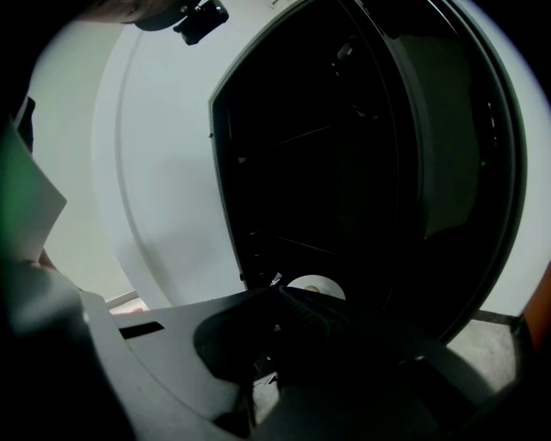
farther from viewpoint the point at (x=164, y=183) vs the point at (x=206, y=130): The point at (x=206, y=130)
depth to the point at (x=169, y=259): 39 centimeters
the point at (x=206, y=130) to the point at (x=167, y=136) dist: 14 centimeters
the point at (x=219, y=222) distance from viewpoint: 50 centimeters
